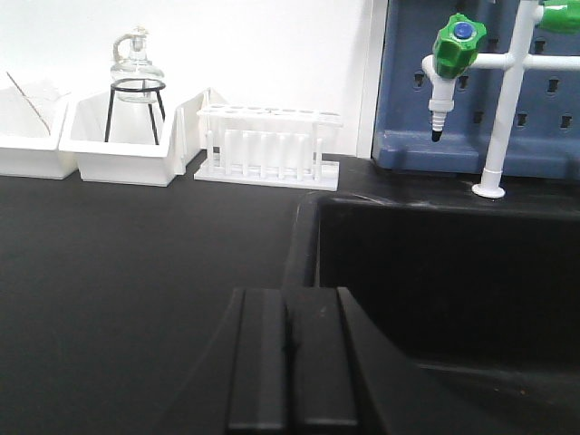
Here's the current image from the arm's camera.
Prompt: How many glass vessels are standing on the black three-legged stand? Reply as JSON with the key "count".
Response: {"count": 1}

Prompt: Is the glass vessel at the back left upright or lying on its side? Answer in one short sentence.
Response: It is upright.

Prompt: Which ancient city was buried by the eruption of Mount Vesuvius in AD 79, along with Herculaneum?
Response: Pompeii

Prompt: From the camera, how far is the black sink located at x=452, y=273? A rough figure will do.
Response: About 26 inches

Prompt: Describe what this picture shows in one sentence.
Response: A black countertop with a recessed black basin is seen from above a dark gripper, with white trays and a rack, a glass vessel on a stand, a blue panel and a white pipe fixture with green knobs at the back.

